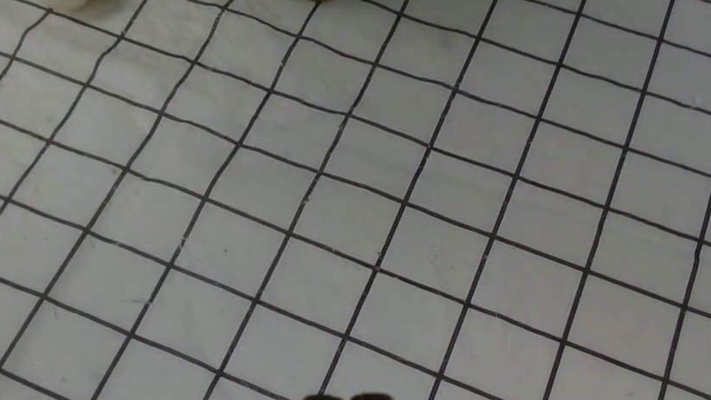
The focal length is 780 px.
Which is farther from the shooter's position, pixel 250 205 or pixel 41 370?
pixel 250 205

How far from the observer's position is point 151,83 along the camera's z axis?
0.444 m

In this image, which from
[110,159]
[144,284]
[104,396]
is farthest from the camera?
[110,159]

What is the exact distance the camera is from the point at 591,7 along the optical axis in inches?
18.85

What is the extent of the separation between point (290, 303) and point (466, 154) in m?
0.127

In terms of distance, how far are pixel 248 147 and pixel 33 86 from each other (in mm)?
130

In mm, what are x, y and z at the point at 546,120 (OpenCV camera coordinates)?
(105, -44, 439)

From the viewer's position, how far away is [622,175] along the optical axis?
422 mm

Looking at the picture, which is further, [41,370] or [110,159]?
[110,159]

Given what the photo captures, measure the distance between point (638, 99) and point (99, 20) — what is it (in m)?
0.313

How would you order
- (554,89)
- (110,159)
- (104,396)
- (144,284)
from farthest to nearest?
(554,89)
(110,159)
(144,284)
(104,396)

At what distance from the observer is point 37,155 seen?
0.418 meters

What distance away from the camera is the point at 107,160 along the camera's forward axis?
16.46 inches

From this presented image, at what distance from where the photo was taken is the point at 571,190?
41.7cm

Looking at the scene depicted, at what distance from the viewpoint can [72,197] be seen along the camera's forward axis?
15.97 inches

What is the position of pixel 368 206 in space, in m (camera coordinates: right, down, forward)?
(0.007, 0.004, 0.409)

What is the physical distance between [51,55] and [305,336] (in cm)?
22.7

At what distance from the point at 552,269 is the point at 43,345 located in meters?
0.252

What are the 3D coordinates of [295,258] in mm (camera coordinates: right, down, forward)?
(-30, 30, 393)

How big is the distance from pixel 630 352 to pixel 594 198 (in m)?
0.084

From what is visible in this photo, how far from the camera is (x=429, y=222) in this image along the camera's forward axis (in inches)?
15.96

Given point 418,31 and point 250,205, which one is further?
point 418,31

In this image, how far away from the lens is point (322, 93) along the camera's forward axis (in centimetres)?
44.3
